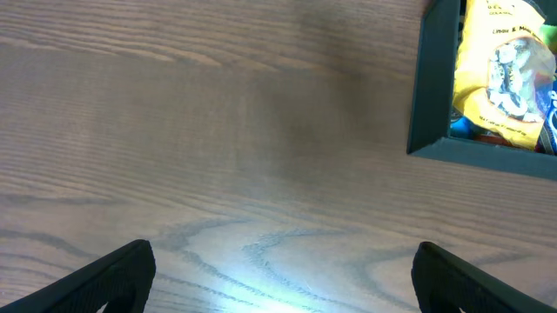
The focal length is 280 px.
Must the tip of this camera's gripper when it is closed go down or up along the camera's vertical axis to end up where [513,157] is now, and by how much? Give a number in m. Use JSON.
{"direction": "up", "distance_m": 0.033}

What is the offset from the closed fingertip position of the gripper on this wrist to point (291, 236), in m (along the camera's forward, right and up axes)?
(0.214, 0.013, -0.053)

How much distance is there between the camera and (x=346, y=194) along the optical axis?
315 millimetres

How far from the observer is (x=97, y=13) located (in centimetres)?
36.9

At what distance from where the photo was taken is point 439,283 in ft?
0.26

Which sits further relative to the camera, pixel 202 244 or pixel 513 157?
pixel 202 244

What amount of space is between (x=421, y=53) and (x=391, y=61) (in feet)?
0.12

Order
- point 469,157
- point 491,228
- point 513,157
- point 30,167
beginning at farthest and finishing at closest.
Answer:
point 30,167
point 491,228
point 469,157
point 513,157

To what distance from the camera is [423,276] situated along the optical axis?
88 mm

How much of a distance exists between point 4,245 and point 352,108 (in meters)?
0.43

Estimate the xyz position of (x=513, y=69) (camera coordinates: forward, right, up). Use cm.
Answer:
(26.1, 21.7, 8.2)

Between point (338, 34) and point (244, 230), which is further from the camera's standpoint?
point (338, 34)

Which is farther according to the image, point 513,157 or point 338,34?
point 338,34

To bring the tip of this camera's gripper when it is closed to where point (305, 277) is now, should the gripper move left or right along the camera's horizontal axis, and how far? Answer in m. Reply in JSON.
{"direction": "right", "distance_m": 0.028}

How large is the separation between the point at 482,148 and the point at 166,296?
342mm

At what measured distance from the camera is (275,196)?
31.8cm

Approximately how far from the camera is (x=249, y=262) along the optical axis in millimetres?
306

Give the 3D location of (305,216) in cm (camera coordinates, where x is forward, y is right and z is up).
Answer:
(31.2, 2.8, -6.6)

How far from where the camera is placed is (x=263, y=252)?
0.31 m

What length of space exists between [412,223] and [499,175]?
0.11 meters

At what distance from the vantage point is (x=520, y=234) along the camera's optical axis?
0.30 m

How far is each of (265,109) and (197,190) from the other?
123 mm

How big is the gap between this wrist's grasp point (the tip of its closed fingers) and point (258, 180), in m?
0.23

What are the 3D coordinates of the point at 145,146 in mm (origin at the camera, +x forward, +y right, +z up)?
(333, -160, 13)

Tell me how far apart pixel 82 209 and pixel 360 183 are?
32.0 cm

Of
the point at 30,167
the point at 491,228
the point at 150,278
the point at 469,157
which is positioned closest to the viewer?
the point at 150,278

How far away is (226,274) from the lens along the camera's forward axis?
0.998ft
